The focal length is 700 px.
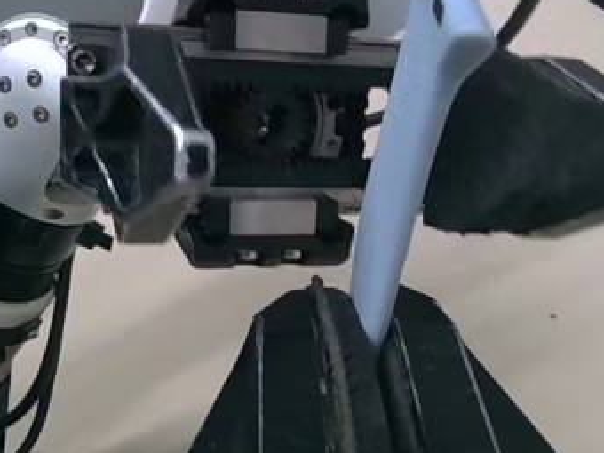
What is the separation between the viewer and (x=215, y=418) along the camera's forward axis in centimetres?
6.9

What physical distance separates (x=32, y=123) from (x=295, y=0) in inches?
4.74

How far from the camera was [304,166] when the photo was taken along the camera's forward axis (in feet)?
0.538

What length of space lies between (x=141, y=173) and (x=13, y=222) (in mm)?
159

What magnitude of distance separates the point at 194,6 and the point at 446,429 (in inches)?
4.30

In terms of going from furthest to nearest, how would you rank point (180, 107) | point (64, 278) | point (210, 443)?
point (64, 278) → point (180, 107) → point (210, 443)

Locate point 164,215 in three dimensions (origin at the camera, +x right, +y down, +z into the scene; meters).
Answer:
(-0.023, -0.002, 0.115)

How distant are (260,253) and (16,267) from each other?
14.0cm

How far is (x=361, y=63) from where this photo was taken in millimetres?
160

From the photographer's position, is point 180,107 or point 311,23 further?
point 311,23

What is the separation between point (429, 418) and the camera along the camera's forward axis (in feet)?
0.212

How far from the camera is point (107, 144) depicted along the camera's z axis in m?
0.128

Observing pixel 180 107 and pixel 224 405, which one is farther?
pixel 180 107

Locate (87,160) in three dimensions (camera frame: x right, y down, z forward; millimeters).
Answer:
(-42, -13, 136)

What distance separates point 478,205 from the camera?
9.0cm

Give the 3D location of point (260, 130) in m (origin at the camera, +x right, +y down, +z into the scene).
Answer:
(-0.009, -0.021, 0.152)

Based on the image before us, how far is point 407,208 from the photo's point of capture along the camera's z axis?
2.93 inches

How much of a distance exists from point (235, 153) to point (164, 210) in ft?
0.161

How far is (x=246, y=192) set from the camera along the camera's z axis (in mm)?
158

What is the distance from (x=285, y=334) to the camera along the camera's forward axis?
0.075 meters

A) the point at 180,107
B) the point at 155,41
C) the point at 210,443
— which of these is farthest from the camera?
the point at 155,41

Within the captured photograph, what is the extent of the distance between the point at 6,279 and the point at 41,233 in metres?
0.025

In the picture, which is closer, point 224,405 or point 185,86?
point 224,405
